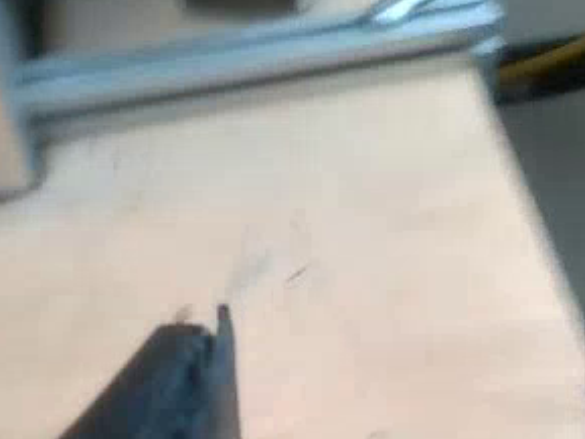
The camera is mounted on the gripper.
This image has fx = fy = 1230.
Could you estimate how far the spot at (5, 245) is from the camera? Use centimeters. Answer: Its depth is about 58.4 centimeters.
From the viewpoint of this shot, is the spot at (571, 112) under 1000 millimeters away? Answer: No
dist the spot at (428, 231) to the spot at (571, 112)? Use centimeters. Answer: The distance is about 127.1 centimeters.
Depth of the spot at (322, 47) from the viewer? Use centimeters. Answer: It's roughly 61.8 centimeters from the lens.
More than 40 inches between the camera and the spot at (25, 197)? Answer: No
